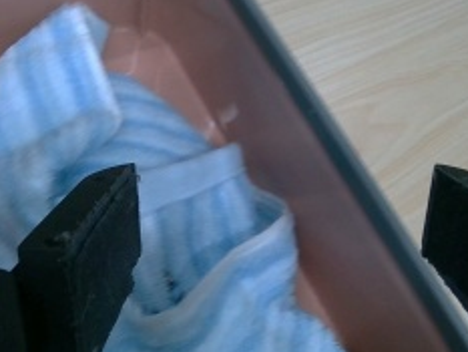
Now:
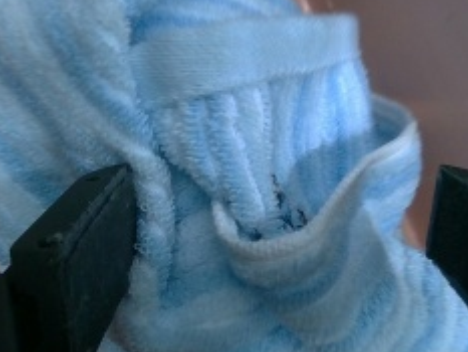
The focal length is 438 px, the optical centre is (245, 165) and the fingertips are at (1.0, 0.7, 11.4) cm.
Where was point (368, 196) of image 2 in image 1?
[241, 276]
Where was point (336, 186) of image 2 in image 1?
[207, 273]
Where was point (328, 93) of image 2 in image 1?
[213, 205]
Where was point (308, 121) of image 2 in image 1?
[197, 228]
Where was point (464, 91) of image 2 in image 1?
[313, 189]
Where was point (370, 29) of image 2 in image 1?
[257, 146]
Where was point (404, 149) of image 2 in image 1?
[270, 239]
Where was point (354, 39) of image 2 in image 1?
[235, 161]
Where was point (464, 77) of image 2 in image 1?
[310, 180]
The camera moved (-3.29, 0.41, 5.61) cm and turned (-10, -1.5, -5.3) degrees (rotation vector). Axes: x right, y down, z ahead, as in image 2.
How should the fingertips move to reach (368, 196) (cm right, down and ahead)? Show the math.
Same point in image 1: (241, 276)
Lens distortion: small
With the camera's turn undone = (241, 276) rotated by (10, 1.5, 5.3) degrees = (246, 197)
Disparity in x = 246 - 368 = -122 px
Pixels from centre = 246 - 245 = 1 px
Depth = (focal length * move right - pixels from centre * move ahead) / disparity = (438 * (-3.29) - 1 * 5.61) / (-122) = (-1441.02 - 5.61) / (-122) = -1446.63 / (-122) = 11.9 cm
Right of the camera = (x - centre x) * depth / focal length = (368 - 245) * 11.9 / 438 = 3.3 cm
Down from the camera = (y - centre y) * depth / focal length = (196 - 165) * 11.9 / 438 = 0.8 cm
Offset = (right, down, depth) - fingertips = (3.3, 0.8, 11.9) - (1.0, 0.7, 11.4) = (2.3, 0.1, 0.5) cm
Between the fingers? maybe
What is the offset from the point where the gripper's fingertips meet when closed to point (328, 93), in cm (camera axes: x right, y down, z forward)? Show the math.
Same point in image 1: (213, 205)
Lens distortion: small
With the camera's turn undone = (213, 205) rotated by (10, 1.5, 5.3) degrees = (225, 126)
Disparity in x = 225 - 328 = -103 px
Pixels from centre = 225 - 245 = -20 px
Depth = (focal length * move right - pixels from centre * move ahead) / disparity = (438 * (-3.29) - (-20) * 5.61) / (-103) = (-1441.02 - (-112.2)) / (-103) = -1328.82 / (-103) = 12.9 cm
Right of the camera = (x - centre x) * depth / focal length = (328 - 245) * 12.9 / 438 = 2.4 cm
Down from the camera = (y - centre y) * depth / focal length = (93 - 165) * 12.9 / 438 = -2.1 cm
Offset = (right, down, depth) - fingertips = (2.4, -2.1, 12.9) - (1.0, 0.7, 11.4) = (1.4, -2.8, 1.5) cm
Between the fingers? no
